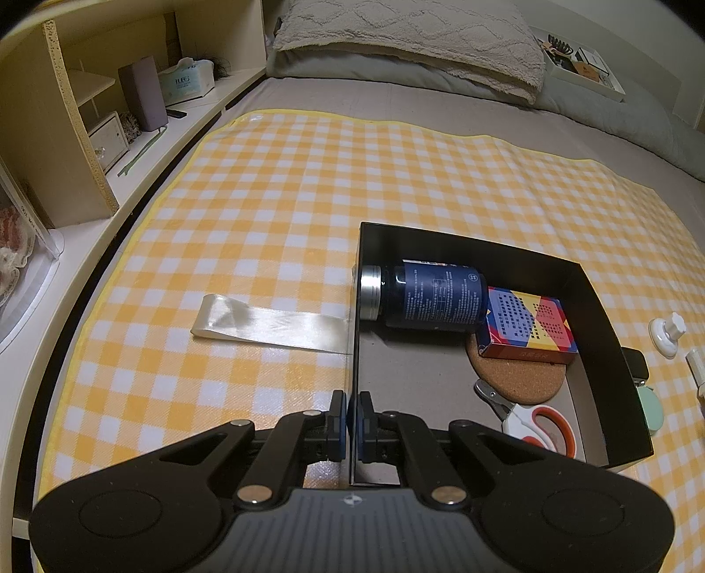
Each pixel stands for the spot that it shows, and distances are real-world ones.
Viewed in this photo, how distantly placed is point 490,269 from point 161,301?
0.910 ft

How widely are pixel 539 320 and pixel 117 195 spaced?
48.0 centimetres

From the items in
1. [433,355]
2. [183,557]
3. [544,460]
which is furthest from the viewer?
[433,355]

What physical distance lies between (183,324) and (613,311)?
438 mm

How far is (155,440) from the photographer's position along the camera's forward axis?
0.594 ft

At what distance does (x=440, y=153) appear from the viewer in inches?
18.11

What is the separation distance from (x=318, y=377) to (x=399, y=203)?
9.37 inches

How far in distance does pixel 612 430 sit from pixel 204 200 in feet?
1.483

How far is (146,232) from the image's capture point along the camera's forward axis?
29.4 centimetres

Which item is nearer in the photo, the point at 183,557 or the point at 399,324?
the point at 183,557

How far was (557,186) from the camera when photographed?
44.0 cm

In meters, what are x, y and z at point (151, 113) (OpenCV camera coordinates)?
(-0.349, -0.361, 0.408)

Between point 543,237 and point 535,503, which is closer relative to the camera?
point 535,503

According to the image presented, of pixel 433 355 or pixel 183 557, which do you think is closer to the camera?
pixel 183 557

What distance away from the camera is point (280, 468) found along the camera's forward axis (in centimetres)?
6.7

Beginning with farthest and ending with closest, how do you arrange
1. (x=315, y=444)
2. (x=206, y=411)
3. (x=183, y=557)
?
(x=206, y=411) → (x=315, y=444) → (x=183, y=557)

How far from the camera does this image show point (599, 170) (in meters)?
0.473

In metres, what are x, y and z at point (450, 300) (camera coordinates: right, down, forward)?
(0.068, -0.014, 0.217)

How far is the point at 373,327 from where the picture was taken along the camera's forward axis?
0.825 feet

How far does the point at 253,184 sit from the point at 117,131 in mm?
278

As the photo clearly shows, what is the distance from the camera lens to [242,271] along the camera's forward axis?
27.5 centimetres

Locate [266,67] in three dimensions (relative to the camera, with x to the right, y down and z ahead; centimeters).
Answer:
(-22.7, -67.8, 66.4)

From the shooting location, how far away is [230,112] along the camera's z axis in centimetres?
50.7
